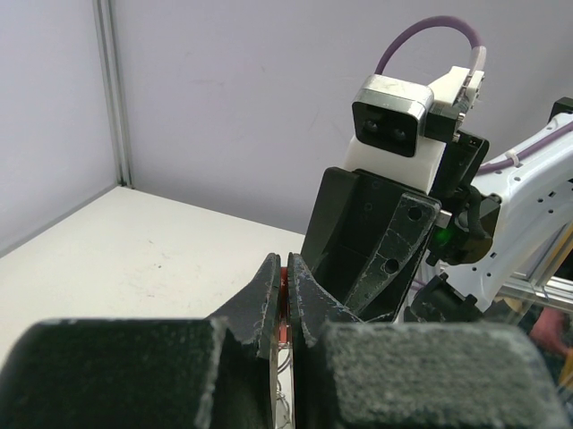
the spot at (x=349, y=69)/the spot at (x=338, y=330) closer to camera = spot at (x=338, y=330)
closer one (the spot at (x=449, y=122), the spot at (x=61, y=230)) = spot at (x=449, y=122)
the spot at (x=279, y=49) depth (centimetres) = 67
